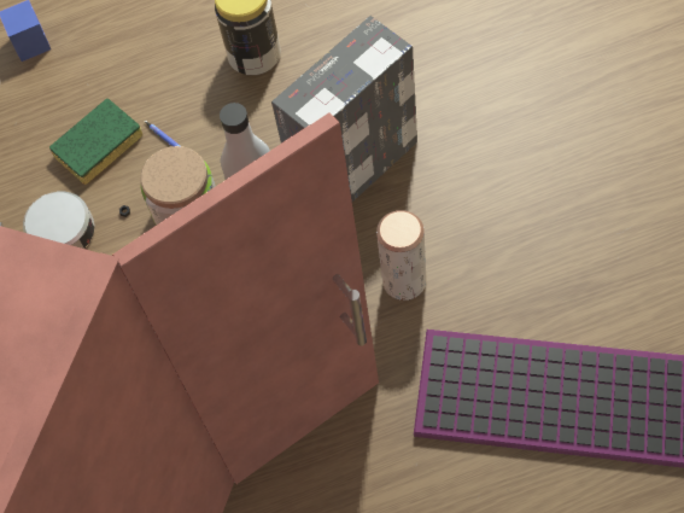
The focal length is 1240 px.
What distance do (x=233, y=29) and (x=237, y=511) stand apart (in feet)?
1.977

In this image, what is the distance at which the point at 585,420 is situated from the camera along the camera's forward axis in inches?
54.91

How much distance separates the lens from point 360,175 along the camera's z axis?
1.534m

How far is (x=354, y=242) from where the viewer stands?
113.4 centimetres

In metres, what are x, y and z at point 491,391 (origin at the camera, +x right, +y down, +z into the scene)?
(0.170, 0.154, 1.419)

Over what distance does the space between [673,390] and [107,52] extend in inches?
34.30

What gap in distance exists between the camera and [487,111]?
1612mm

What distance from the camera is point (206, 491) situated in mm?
1314

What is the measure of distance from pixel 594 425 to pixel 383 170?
416mm

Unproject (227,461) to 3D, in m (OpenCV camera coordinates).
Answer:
(-0.124, 0.221, 1.339)

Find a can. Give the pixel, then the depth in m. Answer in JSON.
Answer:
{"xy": [60, 219], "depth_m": 1.550}

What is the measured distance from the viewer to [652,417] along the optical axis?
1.391 m

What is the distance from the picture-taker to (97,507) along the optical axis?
3.317 ft

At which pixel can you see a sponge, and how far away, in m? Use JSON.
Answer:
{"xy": [95, 140], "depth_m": 1.612}

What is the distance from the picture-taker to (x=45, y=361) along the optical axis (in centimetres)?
89.2
